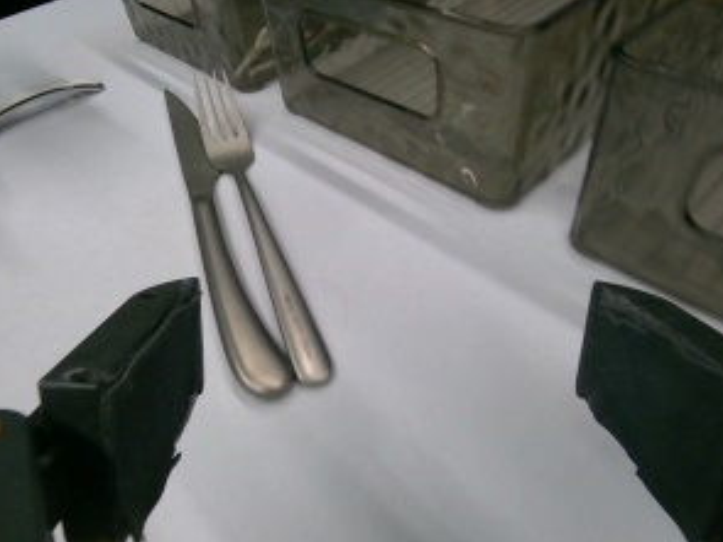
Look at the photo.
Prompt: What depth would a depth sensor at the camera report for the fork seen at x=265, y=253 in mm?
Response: 216

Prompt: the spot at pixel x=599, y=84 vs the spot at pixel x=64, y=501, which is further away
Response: spot at pixel x=599, y=84

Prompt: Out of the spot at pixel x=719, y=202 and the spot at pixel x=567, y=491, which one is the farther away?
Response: spot at pixel x=719, y=202

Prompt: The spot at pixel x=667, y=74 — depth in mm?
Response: 147

